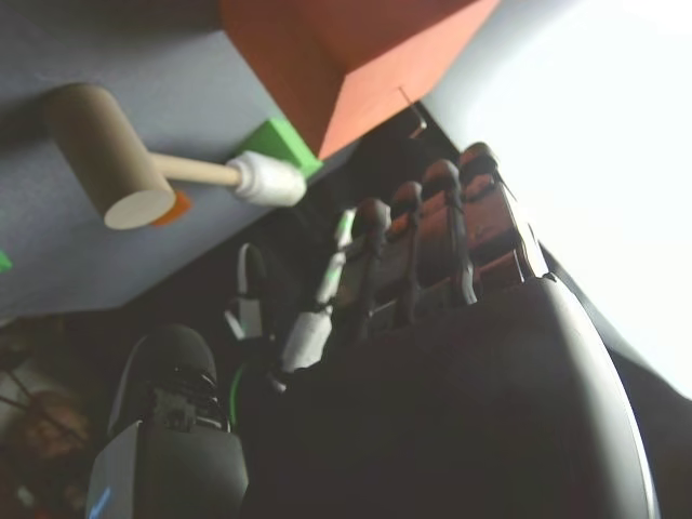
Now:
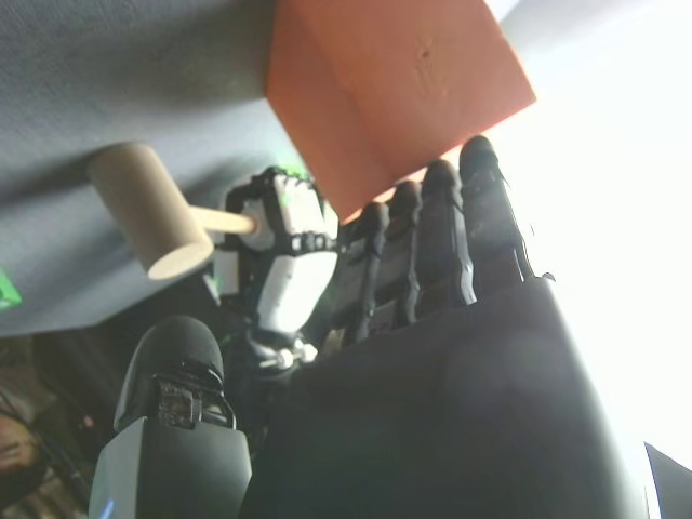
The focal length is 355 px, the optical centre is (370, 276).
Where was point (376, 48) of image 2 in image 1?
out of view
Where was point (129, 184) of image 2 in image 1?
[82, 127]
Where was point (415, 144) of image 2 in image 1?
[366, 40]
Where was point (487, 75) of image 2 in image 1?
out of view
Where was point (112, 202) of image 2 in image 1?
[68, 147]
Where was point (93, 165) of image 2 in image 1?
[48, 112]
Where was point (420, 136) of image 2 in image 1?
[371, 31]
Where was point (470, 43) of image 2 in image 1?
out of view
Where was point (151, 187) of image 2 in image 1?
[106, 129]
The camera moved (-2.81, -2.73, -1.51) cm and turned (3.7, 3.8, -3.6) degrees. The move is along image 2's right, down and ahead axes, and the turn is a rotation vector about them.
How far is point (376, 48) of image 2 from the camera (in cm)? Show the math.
In image 1: out of view, so can't triangulate
Depth by eye ≈ 17.1 cm
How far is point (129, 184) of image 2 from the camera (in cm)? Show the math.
In image 1: (82, 127)
Lens distortion: small
Without the rotation = (82, 127) rotated by (-3.7, -3.8, 3.6) degrees = (59, 127)
Disparity in x = 59 - 129 = -70 px
Pixels from centre = 59 - 370 = -311 px
Depth = (focal length * move right - pixels from centre * move ahead) / disparity = (355 * (-2.81) - (-311) * (-1.51)) / (-70) = (-997.55 - 469.61) / (-70) = -1467.16 / (-70) = 21.0 cm
